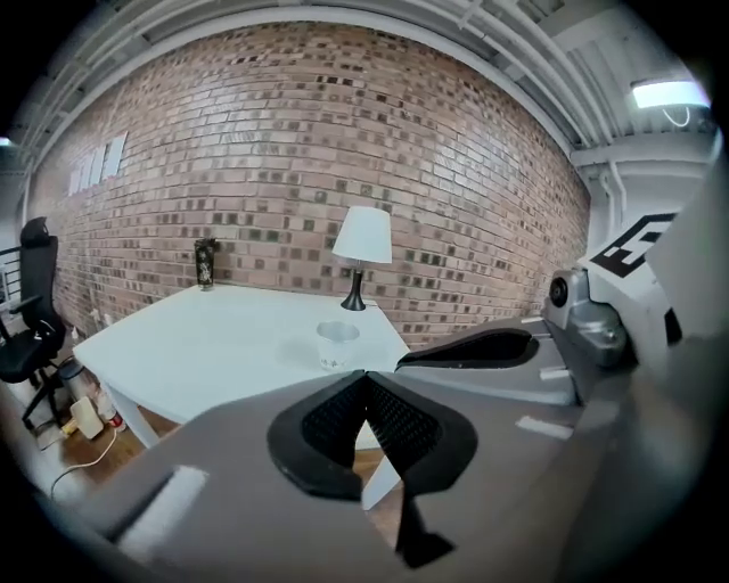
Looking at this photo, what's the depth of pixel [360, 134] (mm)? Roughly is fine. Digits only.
595
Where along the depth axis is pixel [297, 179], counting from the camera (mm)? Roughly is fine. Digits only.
606
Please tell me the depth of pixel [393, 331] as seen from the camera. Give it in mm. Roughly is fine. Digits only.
514
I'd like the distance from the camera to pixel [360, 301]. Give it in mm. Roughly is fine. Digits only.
659
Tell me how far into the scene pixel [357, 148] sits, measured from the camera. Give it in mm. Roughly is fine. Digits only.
610
